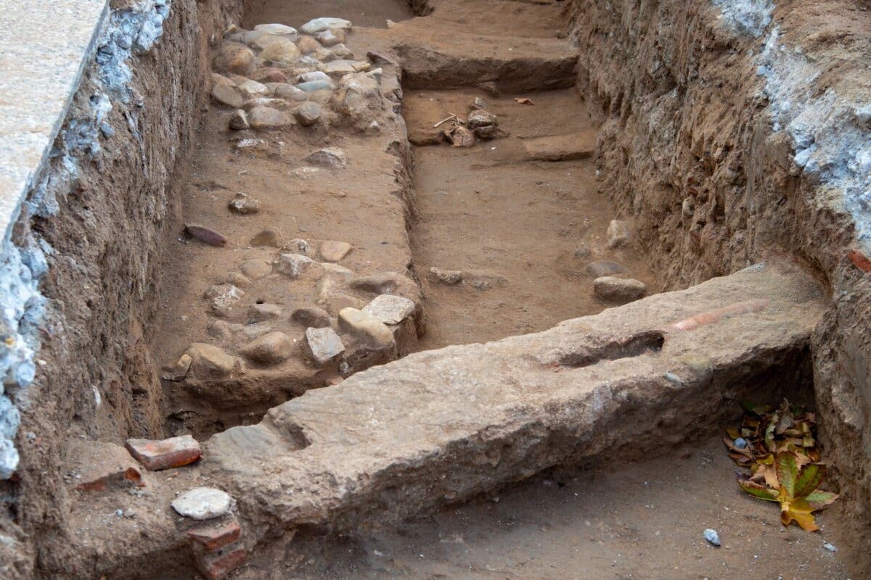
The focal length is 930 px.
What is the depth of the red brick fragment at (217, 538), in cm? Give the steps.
Opposite edges: (188, 540), (240, 528)
Real span ≈ 11.3 cm
Span in the image = √((240 − 188)² + (540 − 528)²) = 53 px
Distance = focal length × real span / span in the image = 930 × 11.3 / 53 = 198.3 cm
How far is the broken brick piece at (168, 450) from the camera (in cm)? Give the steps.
Opposite edges: (131, 455), (202, 450)
Real span ≈ 16.4 cm
Span in the image = √((202 − 131)² + (455 − 450)²) = 71 px
Distance = focal length × real span / span in the image = 930 × 16.4 / 71 = 214.8 cm
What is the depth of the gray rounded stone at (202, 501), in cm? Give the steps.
Opposite edges: (170, 503), (232, 503)
Real span ≈ 13.5 cm
Span in the image = 232 − 170 = 62 px
Distance = focal length × real span / span in the image = 930 × 13.5 / 62 = 202.5 cm
